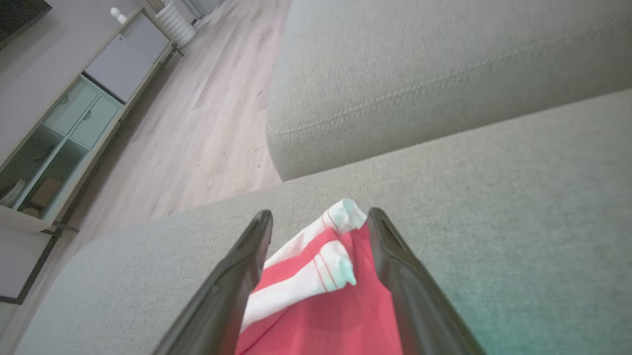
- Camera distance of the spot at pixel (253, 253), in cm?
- about 8.3 centimeters
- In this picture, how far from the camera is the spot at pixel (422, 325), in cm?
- about 6.0 centimeters
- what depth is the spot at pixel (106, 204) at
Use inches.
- about 58.2 inches
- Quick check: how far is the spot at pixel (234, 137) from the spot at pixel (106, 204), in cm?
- about 106.0 centimeters
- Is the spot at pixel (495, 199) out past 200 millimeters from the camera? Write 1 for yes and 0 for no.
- 0
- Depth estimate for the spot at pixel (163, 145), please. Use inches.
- about 58.4 inches
